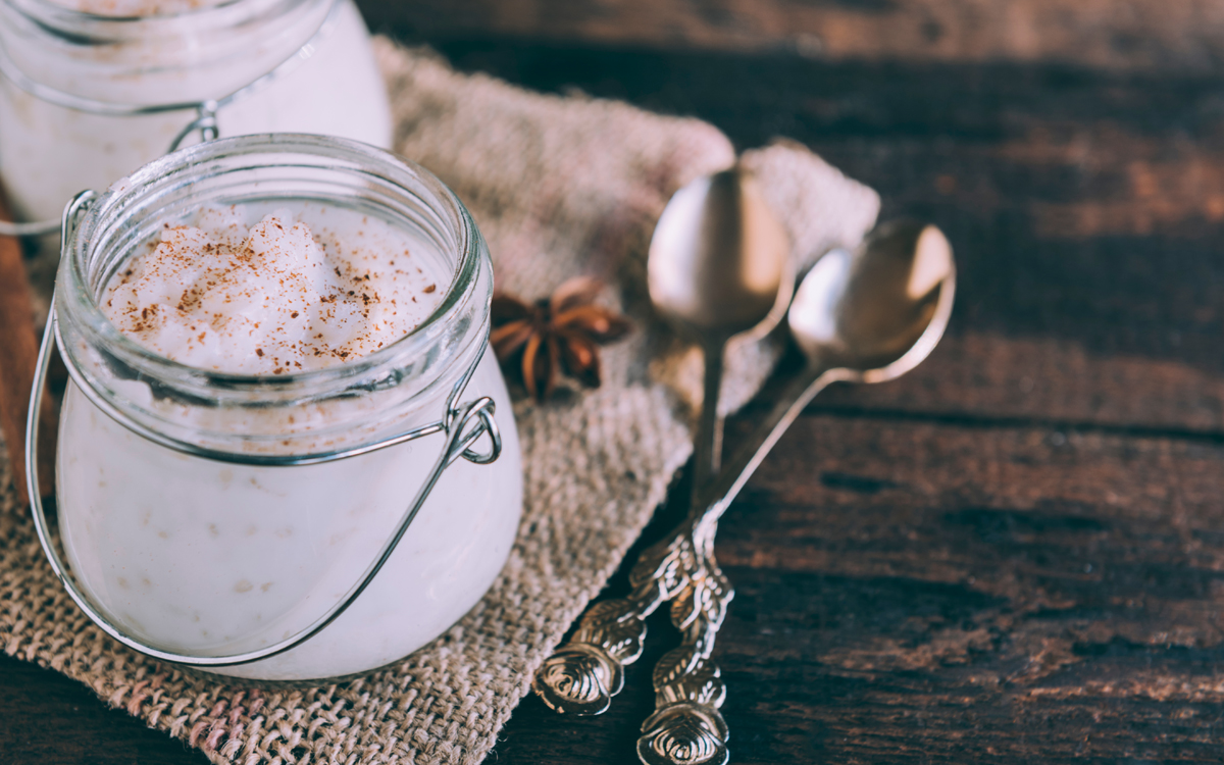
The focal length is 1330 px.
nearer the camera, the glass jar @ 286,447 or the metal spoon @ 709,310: The glass jar
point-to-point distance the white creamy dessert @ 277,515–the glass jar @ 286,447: 0.012 m
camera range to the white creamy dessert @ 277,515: 0.199 m
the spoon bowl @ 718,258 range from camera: 0.298 m
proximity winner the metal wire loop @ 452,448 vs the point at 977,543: The metal wire loop @ 452,448
